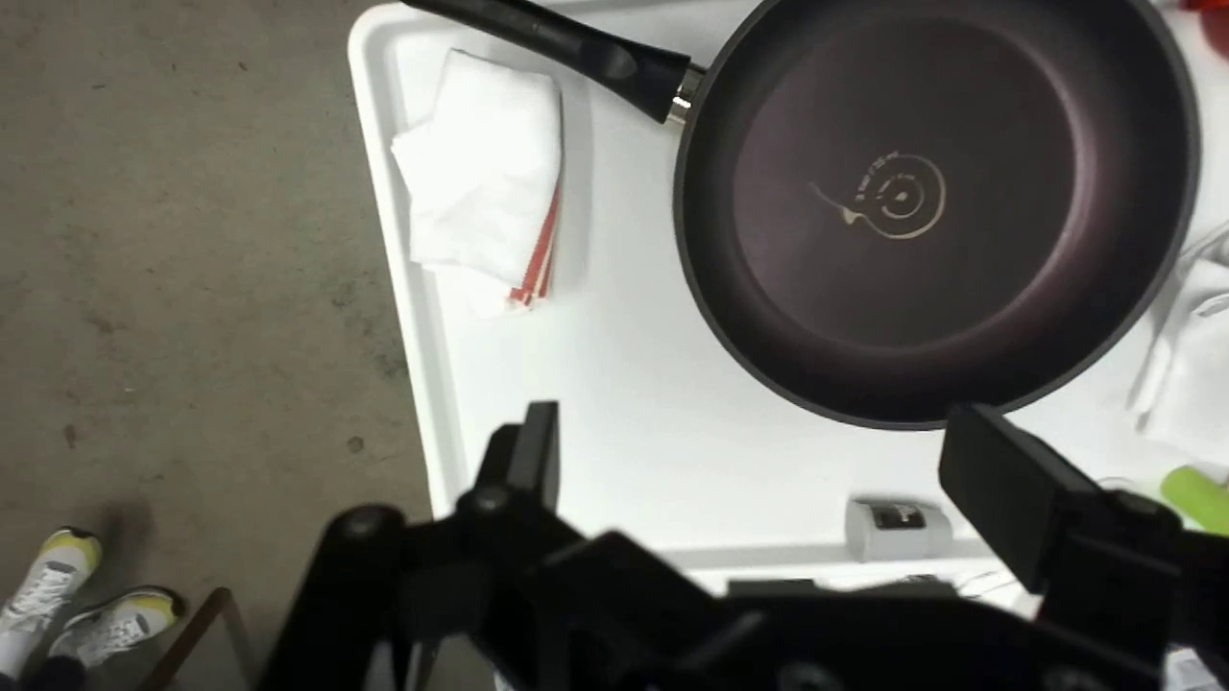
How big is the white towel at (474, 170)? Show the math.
Actual size ~ 15.0 cm
Opposite edges: (464, 289), (484, 61)
Apparent size = sqrt((484 - 464)**2 + (289 - 61)**2) = 229 px
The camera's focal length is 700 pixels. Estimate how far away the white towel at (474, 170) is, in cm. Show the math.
Depth = focal length * actual size / apparent size = 700 * 15.0 / 229 = 45.9 cm
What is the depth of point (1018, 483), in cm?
13.3
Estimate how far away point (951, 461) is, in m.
0.16
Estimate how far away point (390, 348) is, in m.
1.37
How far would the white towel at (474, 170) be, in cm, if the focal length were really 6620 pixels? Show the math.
Depth = focal length * actual size / apparent size = 6620 * 15.0 / 229 = 433.6 cm
